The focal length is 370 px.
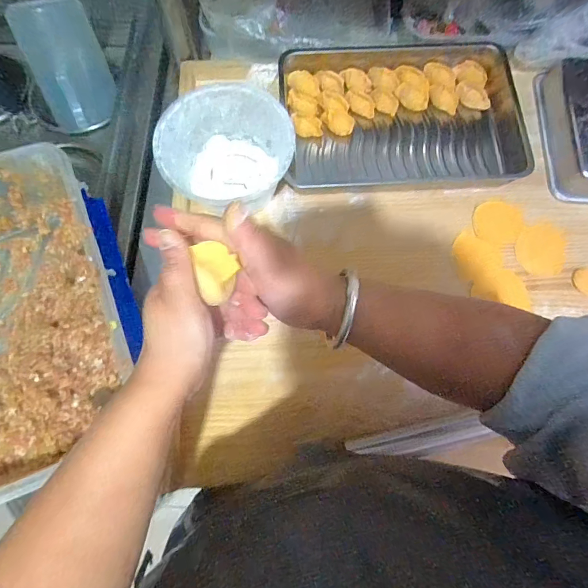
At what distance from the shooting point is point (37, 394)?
0.421 m

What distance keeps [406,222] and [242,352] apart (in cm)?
28.1

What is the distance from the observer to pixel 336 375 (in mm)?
457

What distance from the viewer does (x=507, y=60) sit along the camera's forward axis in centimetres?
56.5

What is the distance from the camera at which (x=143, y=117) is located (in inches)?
23.56

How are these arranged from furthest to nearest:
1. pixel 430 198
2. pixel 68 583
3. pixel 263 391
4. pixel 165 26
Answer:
pixel 165 26, pixel 430 198, pixel 263 391, pixel 68 583

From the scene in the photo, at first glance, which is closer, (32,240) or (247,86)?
(247,86)

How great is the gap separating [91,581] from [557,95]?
0.763 meters

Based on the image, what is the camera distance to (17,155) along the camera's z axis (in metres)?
0.451

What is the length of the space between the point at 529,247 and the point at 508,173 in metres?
0.117

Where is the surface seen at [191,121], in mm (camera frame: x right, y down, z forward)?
(-134, -226, 485)

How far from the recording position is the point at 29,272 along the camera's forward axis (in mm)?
518

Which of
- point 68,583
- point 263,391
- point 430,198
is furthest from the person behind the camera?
point 430,198

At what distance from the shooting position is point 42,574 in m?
0.189

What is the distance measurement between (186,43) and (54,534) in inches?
27.06

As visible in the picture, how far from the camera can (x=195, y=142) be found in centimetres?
51.3

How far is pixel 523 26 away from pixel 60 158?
0.715m

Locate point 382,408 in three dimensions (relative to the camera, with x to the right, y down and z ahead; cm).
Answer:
(10.5, 13.7, 44.2)

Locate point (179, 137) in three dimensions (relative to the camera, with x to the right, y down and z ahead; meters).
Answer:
(-0.149, -0.204, 0.484)

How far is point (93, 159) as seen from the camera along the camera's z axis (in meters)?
0.588

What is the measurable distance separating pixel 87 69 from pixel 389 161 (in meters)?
0.552

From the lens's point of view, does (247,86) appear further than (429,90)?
No

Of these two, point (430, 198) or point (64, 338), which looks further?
point (430, 198)
